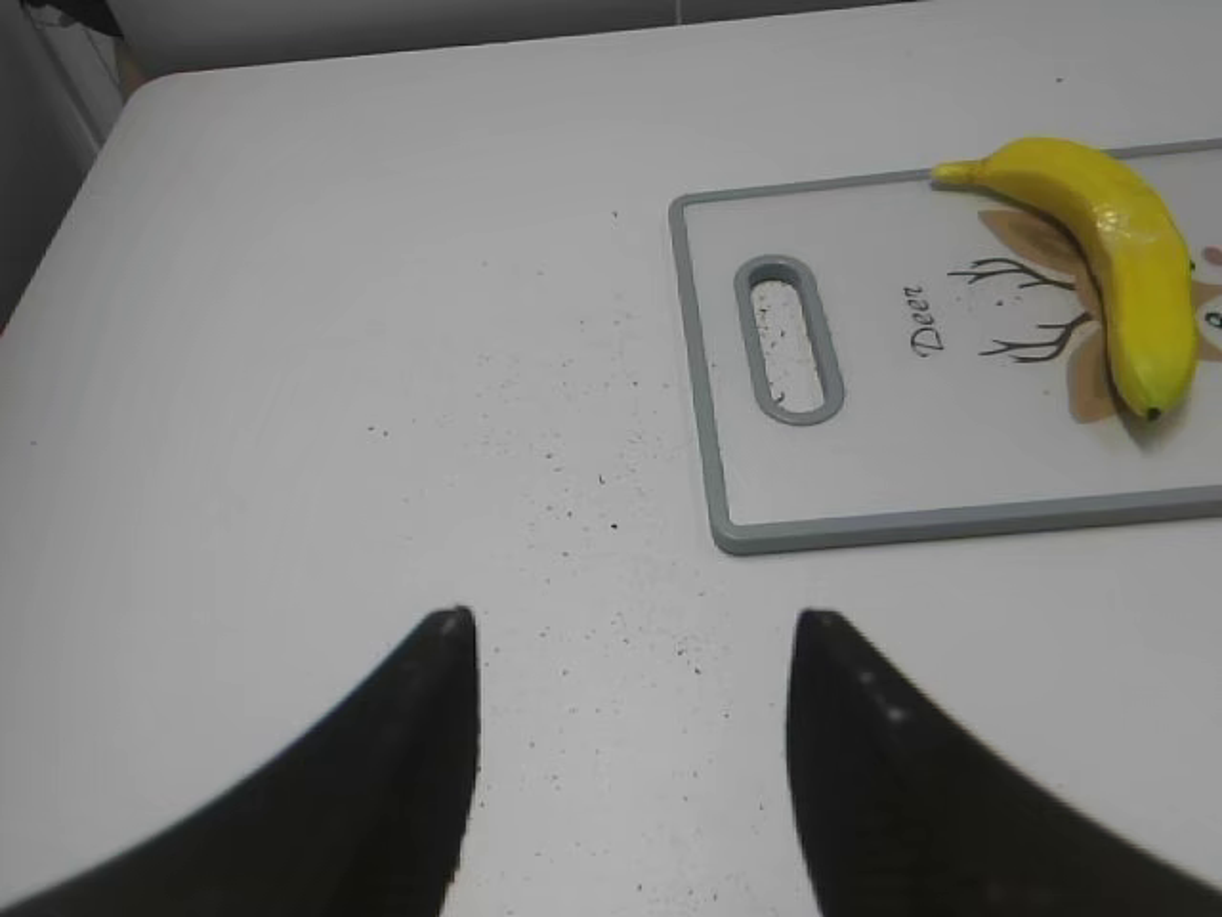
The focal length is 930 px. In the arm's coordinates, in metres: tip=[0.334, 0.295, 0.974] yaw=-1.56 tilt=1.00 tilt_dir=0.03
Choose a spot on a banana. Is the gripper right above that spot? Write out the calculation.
Banana: pixel (1117, 218)
Where the gripper would land: below the picture
Gap right in the picture ≈ 0.220 m
Gap up in the picture ≈ 0.290 m
Picture right, in the arm's axes = (cos(yaw), sin(yaw)) = (cos(-1.56), sin(-1.56)) = (0.011, -1.000)
Picture up, in the arm's axes = (-sin(yaw), cos(yaw)) = (1.000, 0.011)
Move = gap right × picture right + gap up × picture up = 0.220 × (0.011, -1.000) + 0.290 × (1.000, 0.011) = (0.292, -0.217) m
Goal = tip + move = (0.334, 0.295) + (0.292, -0.217) = (0.626, 0.078) m
Length of the move = √(0.292² + (-0.217)²) = 0.364 m
Lined up (within 0.02 m)? 0.364 ≥ 0.02, so no
